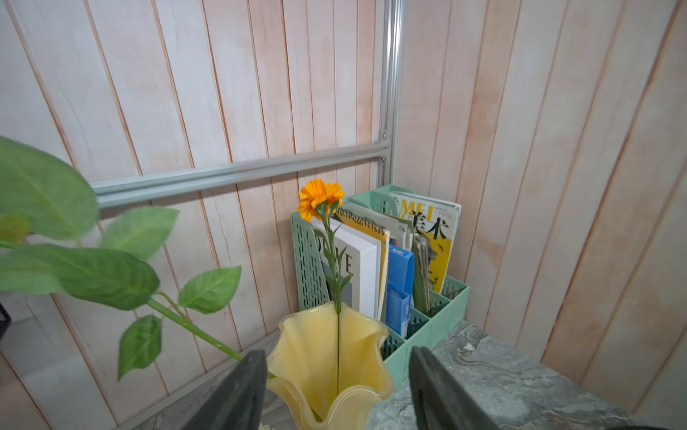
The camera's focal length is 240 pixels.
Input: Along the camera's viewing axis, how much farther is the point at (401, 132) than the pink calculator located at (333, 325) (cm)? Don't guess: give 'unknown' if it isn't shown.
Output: unknown
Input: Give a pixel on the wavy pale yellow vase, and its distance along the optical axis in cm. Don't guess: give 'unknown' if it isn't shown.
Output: (297, 353), 30.4 cm
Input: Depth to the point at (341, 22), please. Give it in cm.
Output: ~51.8 cm
